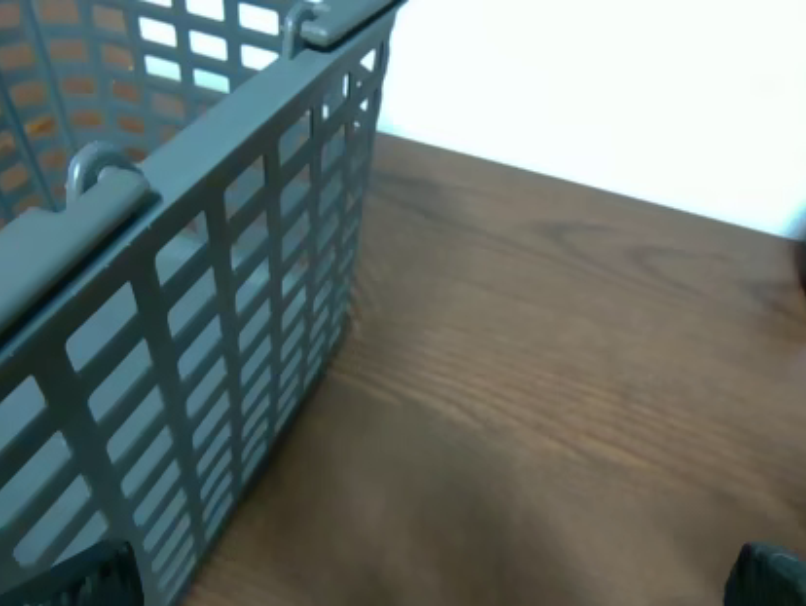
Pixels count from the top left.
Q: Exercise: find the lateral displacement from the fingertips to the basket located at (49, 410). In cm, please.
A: 9.1 left
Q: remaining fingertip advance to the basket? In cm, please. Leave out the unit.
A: 5.8
